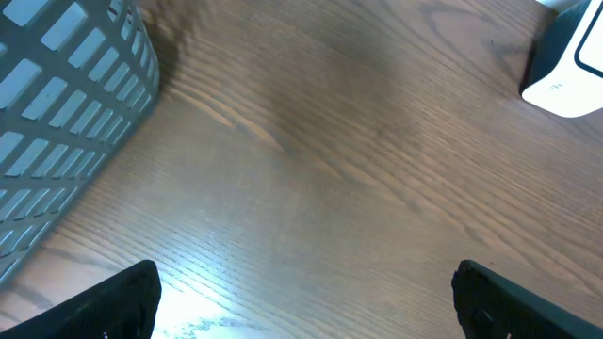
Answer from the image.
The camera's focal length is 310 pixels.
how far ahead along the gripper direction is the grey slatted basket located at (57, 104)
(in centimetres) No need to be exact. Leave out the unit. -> 10
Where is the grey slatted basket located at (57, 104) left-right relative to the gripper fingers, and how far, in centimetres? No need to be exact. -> left 14
